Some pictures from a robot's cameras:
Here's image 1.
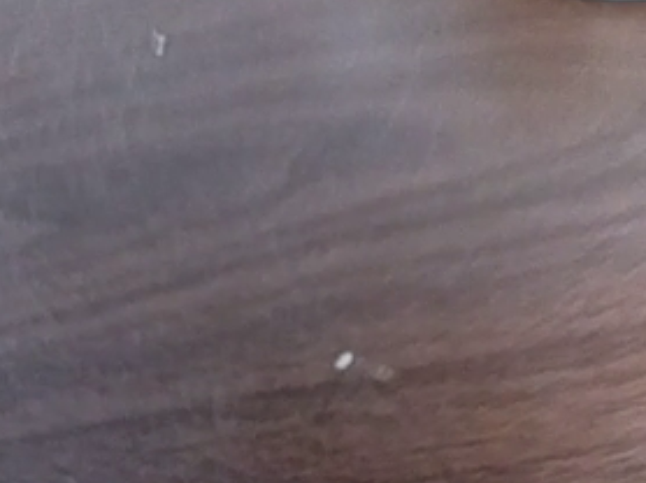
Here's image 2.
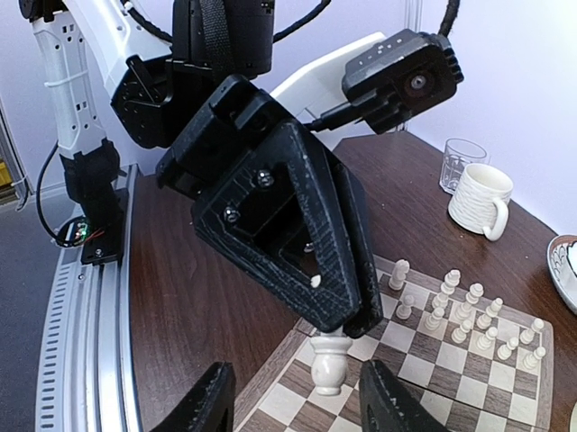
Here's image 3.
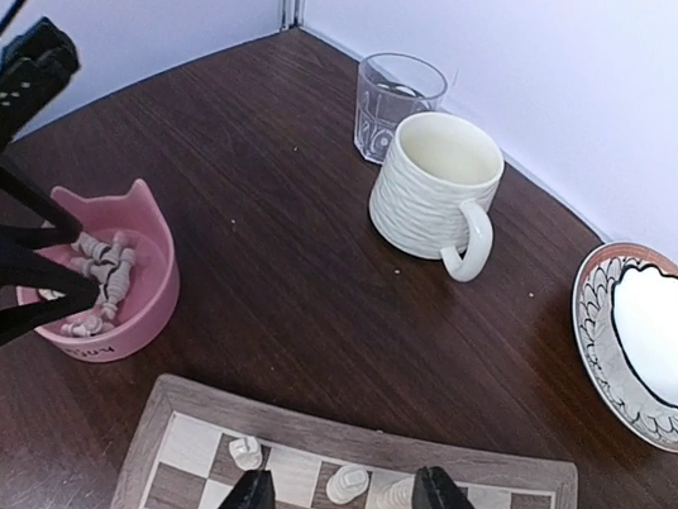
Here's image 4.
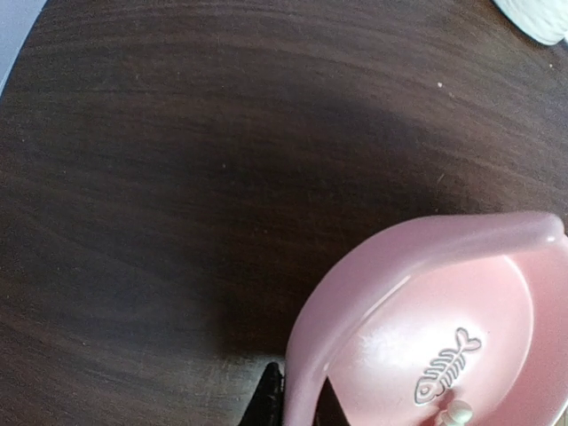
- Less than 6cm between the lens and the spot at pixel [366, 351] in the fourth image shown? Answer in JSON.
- {"result": false}
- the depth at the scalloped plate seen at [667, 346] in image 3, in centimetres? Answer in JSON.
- {"result_cm": 31}
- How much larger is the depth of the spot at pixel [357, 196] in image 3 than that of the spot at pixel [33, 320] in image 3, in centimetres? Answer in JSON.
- {"result_cm": 22}
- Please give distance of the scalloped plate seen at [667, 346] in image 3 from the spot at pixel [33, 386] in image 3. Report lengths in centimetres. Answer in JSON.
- {"result_cm": 53}
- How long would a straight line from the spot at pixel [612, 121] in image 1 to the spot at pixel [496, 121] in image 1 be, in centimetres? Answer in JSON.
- {"result_cm": 3}
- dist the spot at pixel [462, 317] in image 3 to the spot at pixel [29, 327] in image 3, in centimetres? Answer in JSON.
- {"result_cm": 30}
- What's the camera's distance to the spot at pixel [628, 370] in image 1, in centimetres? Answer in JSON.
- {"result_cm": 16}
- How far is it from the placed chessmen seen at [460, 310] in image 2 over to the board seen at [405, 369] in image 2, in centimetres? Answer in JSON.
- {"result_cm": 9}
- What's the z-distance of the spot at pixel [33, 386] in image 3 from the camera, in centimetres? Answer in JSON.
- {"result_cm": 25}
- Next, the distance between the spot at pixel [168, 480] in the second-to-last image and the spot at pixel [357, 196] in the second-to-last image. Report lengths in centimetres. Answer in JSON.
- {"result_cm": 28}
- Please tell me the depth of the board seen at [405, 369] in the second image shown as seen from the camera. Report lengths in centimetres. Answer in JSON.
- {"result_cm": 25}
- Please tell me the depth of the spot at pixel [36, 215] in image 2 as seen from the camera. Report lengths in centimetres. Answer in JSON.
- {"result_cm": 47}
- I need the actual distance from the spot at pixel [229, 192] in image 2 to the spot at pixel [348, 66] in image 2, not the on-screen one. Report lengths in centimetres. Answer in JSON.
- {"result_cm": 8}
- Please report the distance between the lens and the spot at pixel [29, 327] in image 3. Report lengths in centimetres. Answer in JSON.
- {"result_cm": 17}
